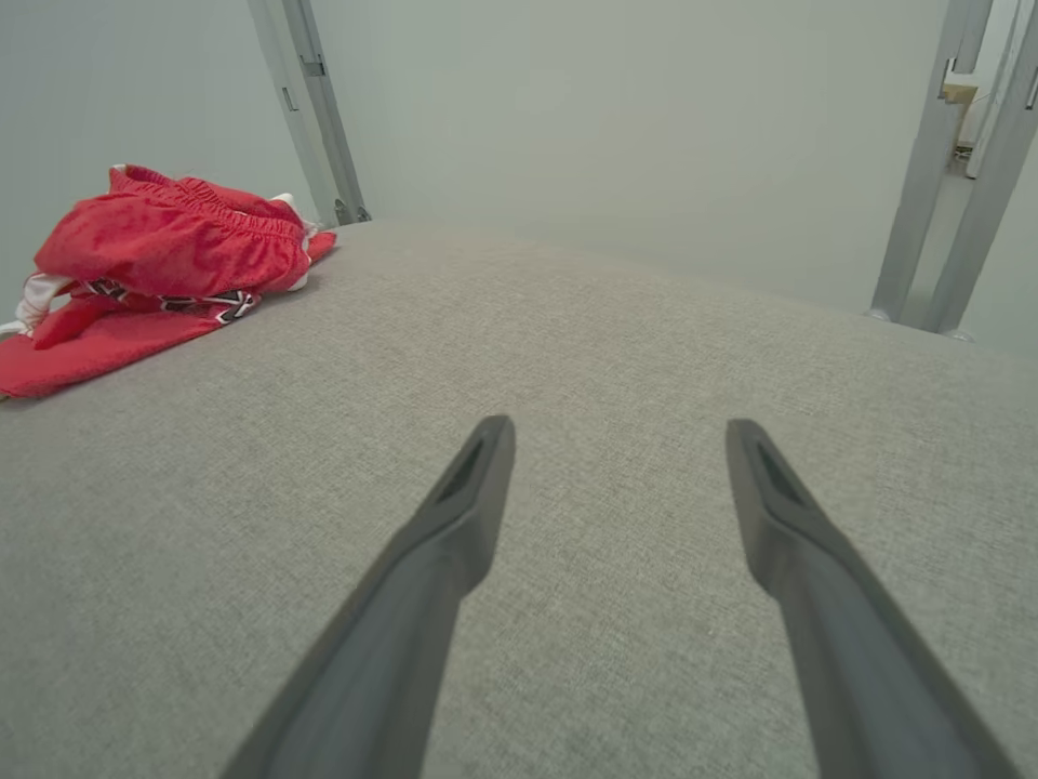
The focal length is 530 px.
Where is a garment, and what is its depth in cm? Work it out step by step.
Pixel: (169, 252)
Endpoints: (102, 196), (162, 349)
Apparent span = sqrt((162 - 102)**2 + (349 - 196)**2) = 164 px
True span ~ 10.3 cm
Depth = focal length * true span / apparent span = 530 * 10.3 / 164 = 33.3 cm
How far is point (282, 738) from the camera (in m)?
0.054
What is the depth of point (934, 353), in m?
0.317
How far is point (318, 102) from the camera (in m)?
0.929
